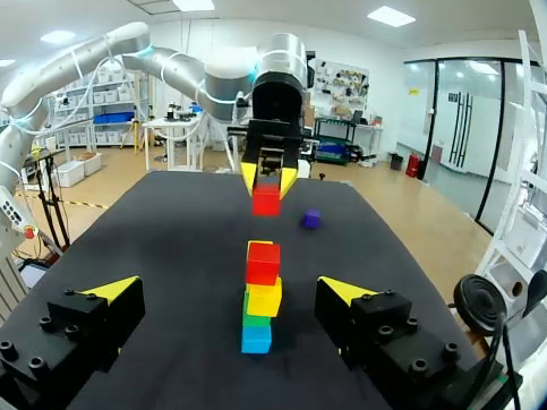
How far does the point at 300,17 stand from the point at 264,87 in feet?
14.504

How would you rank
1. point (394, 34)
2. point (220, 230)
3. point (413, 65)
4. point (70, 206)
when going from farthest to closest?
1. point (413, 65)
2. point (394, 34)
3. point (70, 206)
4. point (220, 230)

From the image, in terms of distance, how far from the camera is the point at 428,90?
3.466 m

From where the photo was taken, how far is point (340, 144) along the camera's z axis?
4.147 m

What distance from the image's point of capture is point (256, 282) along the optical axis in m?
0.218

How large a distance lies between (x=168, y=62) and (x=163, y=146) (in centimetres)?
389.7

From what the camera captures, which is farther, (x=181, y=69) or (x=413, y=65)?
(x=413, y=65)

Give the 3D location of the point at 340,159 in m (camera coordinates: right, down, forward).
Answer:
(1.215, -0.808, 4.147)

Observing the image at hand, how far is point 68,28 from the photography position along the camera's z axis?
86.68 inches

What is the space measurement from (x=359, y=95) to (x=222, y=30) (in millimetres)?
2954

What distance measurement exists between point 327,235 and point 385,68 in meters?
5.096

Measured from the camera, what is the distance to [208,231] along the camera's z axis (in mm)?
451

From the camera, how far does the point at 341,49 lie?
3845 millimetres

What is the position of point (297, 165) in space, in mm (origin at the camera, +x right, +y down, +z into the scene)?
(31, -50, 307)

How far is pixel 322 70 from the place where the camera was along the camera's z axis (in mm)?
4035

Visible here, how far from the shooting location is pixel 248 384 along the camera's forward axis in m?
0.197

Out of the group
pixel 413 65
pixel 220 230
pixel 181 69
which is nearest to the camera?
pixel 220 230

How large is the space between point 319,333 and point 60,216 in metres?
1.640

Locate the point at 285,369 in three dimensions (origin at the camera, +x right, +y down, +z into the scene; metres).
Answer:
(0.021, 0.181, 0.219)

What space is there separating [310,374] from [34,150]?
5.501 feet

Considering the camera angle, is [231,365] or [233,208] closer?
[231,365]

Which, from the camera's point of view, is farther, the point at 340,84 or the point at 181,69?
the point at 340,84

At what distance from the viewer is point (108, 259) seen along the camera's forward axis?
32.2 cm
